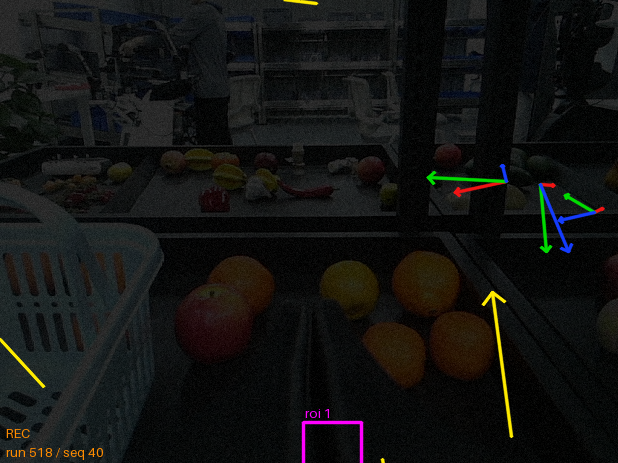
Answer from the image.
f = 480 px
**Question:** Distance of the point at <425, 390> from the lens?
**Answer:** The point at <425, 390> sits about 54.2 centimetres away.

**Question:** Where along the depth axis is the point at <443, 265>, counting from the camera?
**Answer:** Maybe 67.0 centimetres.

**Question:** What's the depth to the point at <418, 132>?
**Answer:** Around 77.8 centimetres.

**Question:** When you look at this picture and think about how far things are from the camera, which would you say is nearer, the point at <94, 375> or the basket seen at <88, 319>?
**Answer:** The point at <94, 375>, it seems.

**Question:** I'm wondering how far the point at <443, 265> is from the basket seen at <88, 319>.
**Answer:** approx 44.7 centimetres

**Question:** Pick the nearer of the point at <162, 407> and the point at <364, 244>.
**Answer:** Looks like the point at <162, 407>.

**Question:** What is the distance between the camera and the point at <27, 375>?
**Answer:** It's 52.2 centimetres away.

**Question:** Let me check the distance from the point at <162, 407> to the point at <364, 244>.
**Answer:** Around 41.3 centimetres.

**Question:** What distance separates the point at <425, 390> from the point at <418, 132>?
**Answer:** I'd say 40.6 centimetres.

